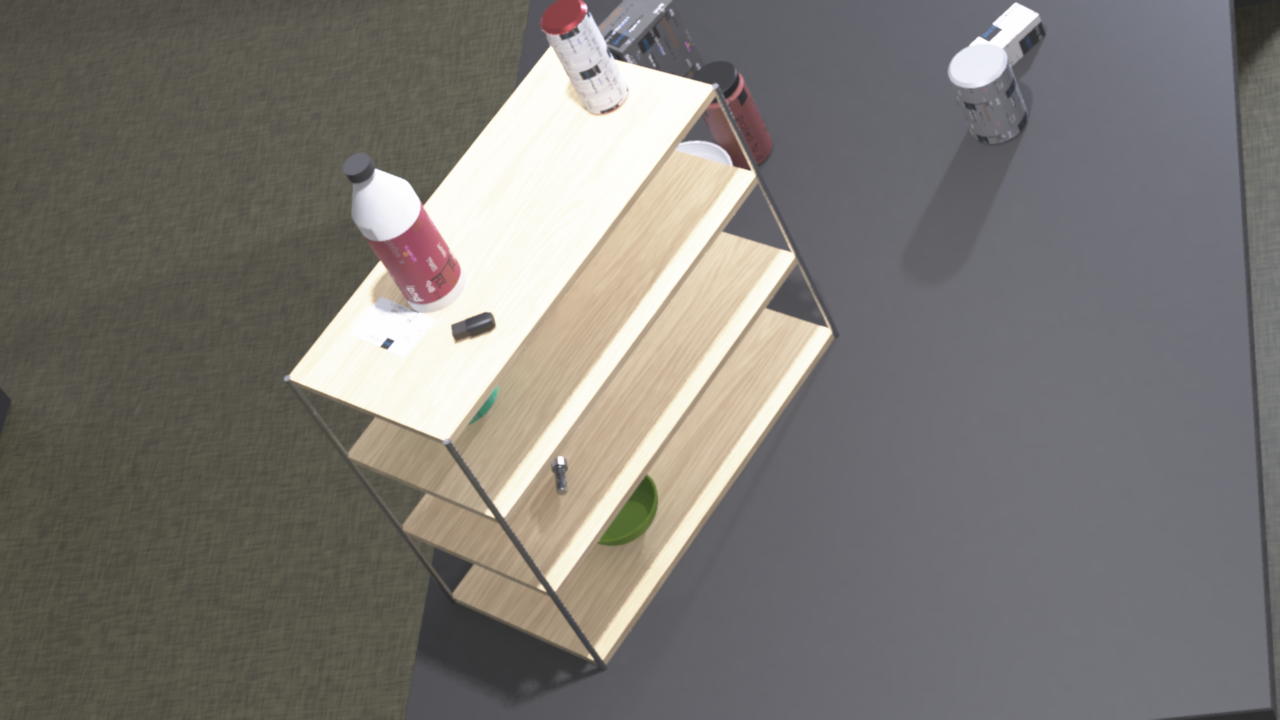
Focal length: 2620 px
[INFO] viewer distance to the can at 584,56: 2.8 m
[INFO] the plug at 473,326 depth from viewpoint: 2.7 m
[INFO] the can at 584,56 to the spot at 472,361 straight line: 0.4 m
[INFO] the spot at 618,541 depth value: 3.0 m
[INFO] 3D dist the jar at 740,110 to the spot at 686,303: 0.4 m
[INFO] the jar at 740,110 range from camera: 3.3 m
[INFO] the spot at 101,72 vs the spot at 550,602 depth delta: 2.4 m
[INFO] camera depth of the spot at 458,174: 2.9 m
